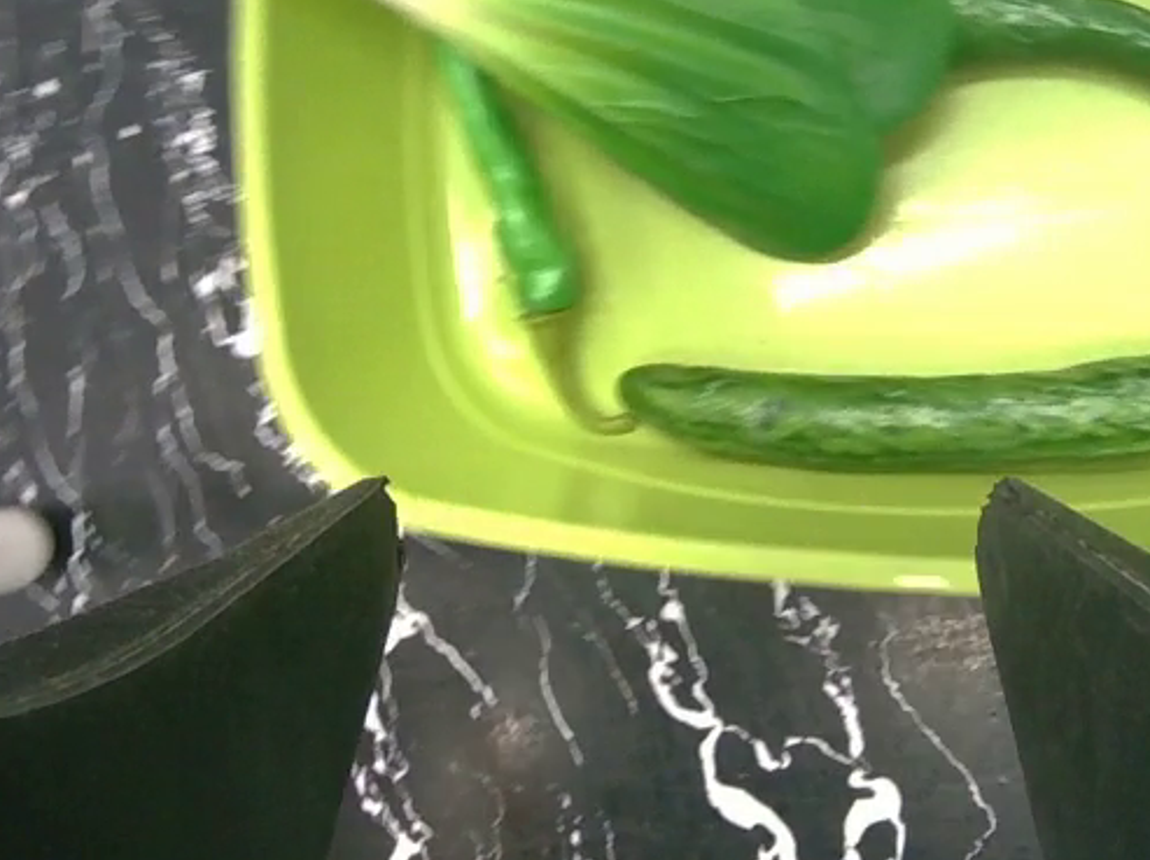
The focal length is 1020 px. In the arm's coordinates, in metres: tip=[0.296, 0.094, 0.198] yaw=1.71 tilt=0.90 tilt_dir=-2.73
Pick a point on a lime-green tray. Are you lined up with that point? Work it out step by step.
Lime-green tray: pixel (1085, 241)
Spot straight below the gripper: (856, 425)
Gap right in the picture ~ 0.065 m
Gap up in the picture ~ 0.055 m
Picture right, in the arm's axes = (cos(yaw), sin(yaw)) = (cos(1.71), sin(1.71)) = (-0.139, 0.990)
Picture up, in the arm's axes = (-sin(yaw), cos(yaw)) = (-0.990, -0.139)
Move = gap right * picture right + gap up * picture up = 0.065 * (-0.139, 0.990) + 0.055 * (-0.990, -0.139) = (-0.063, 0.057) m
New position = tip + move = (0.296, 0.094) + (-0.063, 0.057) = (0.233, 0.151) m
Distance to move = sqrt((-0.063)**2 + 0.057**2) = 0.085 m
Lined up (within 0.02 m)? 0.085 >= 0.02, so no
